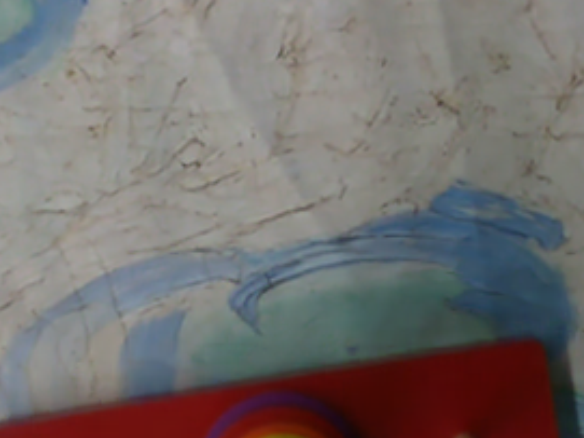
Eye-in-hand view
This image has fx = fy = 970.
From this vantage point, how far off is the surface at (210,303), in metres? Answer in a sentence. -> The photo places the surface at (210,303) at a depth of 0.317 m.
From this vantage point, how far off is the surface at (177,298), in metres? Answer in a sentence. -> The photo places the surface at (177,298) at a depth of 0.316 m.
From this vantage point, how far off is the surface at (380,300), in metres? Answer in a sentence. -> The photo places the surface at (380,300) at a depth of 0.320 m.
